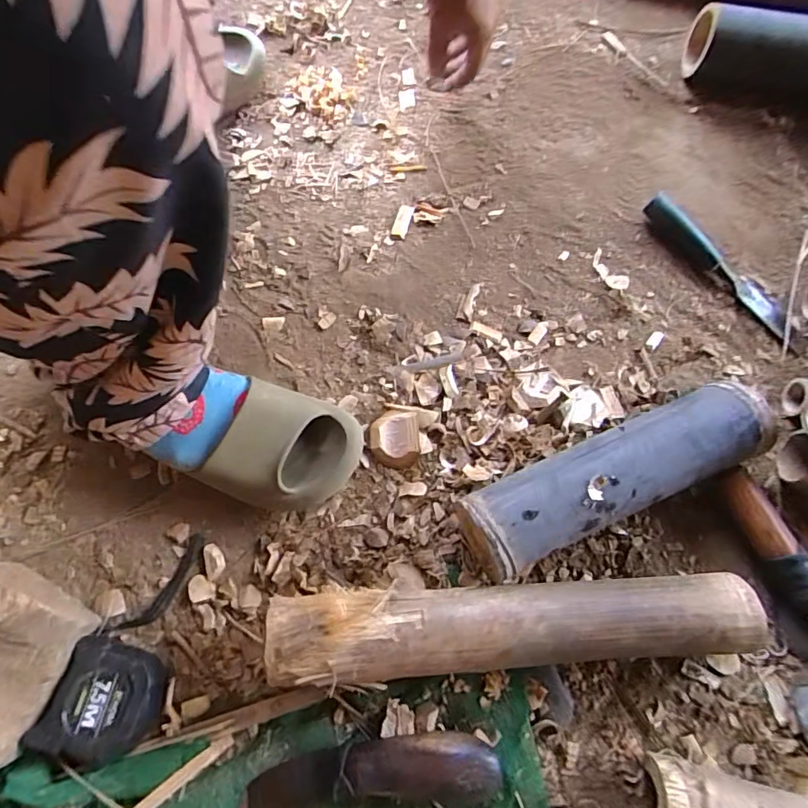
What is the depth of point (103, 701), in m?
0.397
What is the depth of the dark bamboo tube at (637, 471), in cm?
45.0
